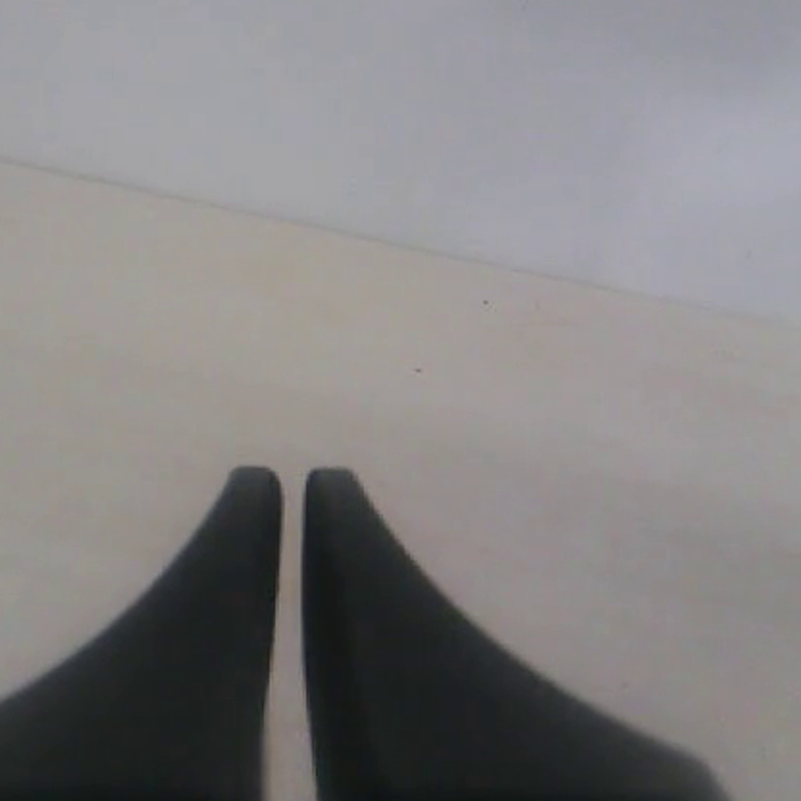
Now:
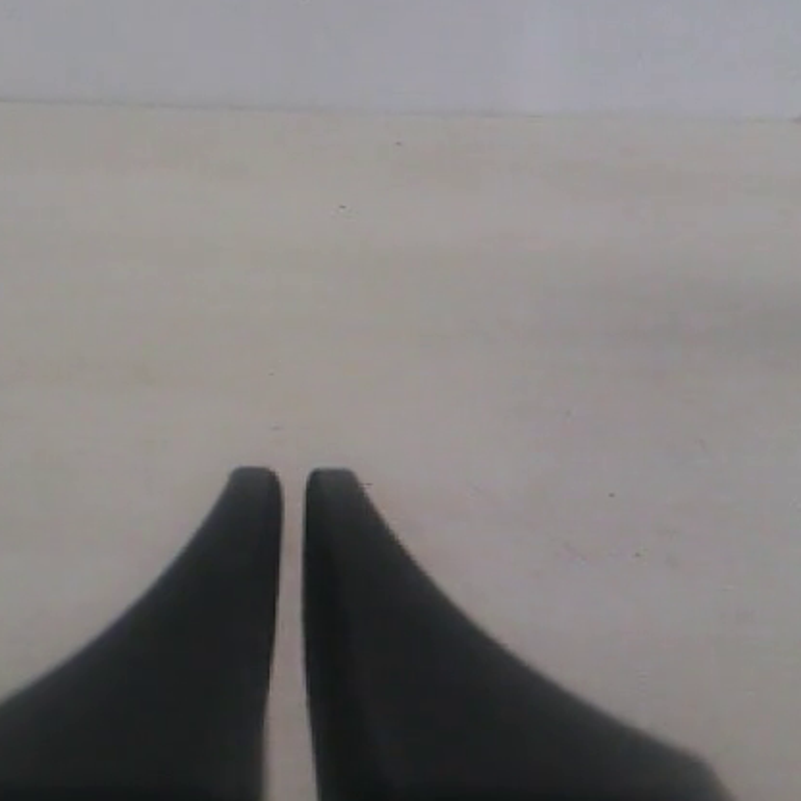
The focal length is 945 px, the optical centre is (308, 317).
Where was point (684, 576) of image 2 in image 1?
out of view
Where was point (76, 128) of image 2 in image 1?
[168, 232]
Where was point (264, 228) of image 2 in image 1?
[339, 388]
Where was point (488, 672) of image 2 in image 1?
on the gripper
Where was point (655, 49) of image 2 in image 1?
[770, 256]
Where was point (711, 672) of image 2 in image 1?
out of view
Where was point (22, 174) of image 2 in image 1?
[108, 279]
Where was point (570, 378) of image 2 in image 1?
[635, 642]
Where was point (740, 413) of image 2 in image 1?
out of view
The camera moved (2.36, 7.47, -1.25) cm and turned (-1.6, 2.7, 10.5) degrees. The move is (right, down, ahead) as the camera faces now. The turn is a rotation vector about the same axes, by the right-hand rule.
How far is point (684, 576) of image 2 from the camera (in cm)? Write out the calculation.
In image 1: out of view, so can't triangulate
Estimated depth ≈ 34.1 cm
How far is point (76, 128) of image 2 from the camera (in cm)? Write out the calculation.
In image 1: (168, 232)
Lens distortion: small
Corrected for the turn = (168, 232) rotated by (1.6, -2.7, -10.5) degrees = (106, 236)
Disparity in y = 236 - 128 = 108 px
Pixels from centre = 236 - 317 = -81 px
Depth = (focal length × move down - pixels from centre × move ahead) / disparity = (945 × 7.47 - (-81) × (-1.25)) / 108 = (7059.15 - 101.25) / 108 = 6957.9 / 108 = 64.4 cm
